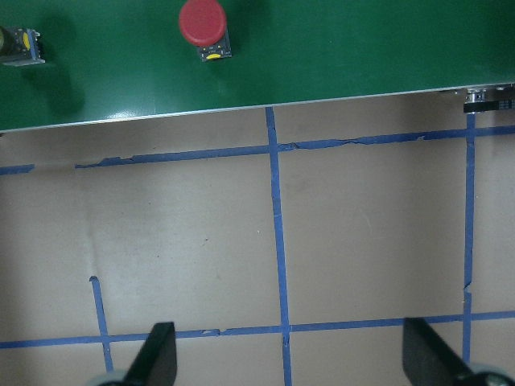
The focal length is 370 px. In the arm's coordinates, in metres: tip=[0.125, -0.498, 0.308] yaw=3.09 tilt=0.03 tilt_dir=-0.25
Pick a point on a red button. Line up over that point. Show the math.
Red button: pixel (203, 22)
Spot straight below the gripper: (277, 212)
Offset right in the image ≈ -0.058 m
Offset up in the image ≈ 0.182 m
Image right, in the arm's axes = (cos(yaw), sin(yaw)) = (cos(3.09), sin(3.09)) = (-0.999, 0.052)
Image up, in the arm's axes = (-sin(yaw), cos(yaw)) = (-0.052, -0.999)
Move = offset right * image right + offset up * image up = -0.058 * (-0.999, 0.052) + 0.182 * (-0.052, -0.999) = (0.048, -0.185) m
New position = tip + move = (0.125, -0.498) + (0.048, -0.185) = (0.173, -0.683) m
Length of the move = sqrt(0.048^2 + (-0.185)^2) = 0.191 m
Lined up already (within 0.02 m)? 0.191 >= 0.02, so no
